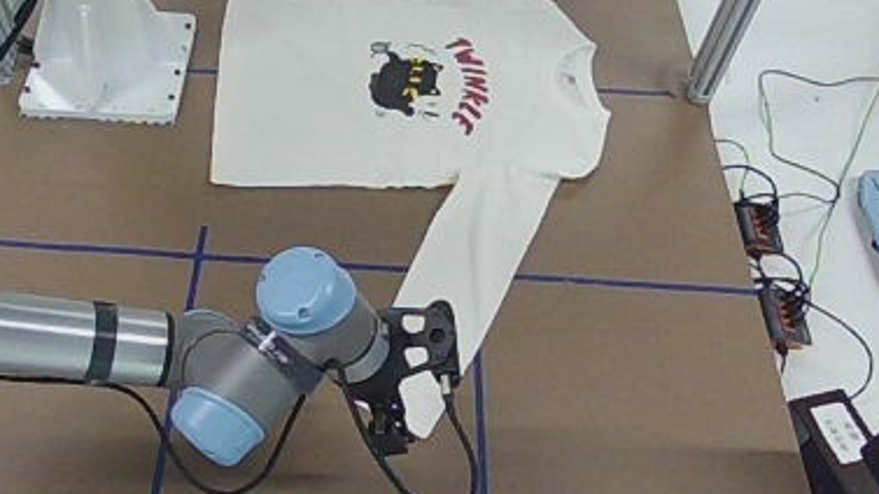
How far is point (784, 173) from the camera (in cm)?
149.1
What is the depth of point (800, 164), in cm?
150.3
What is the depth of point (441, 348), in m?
0.820
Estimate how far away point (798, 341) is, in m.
1.281
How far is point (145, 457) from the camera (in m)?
1.074
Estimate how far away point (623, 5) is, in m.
1.587
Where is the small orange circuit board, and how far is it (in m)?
(756, 217), 1.381 m
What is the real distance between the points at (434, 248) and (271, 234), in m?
0.241
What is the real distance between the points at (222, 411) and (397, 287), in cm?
55.7
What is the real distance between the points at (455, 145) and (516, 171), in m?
0.107
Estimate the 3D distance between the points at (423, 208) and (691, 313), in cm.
40.7
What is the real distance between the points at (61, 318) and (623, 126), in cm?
100.8
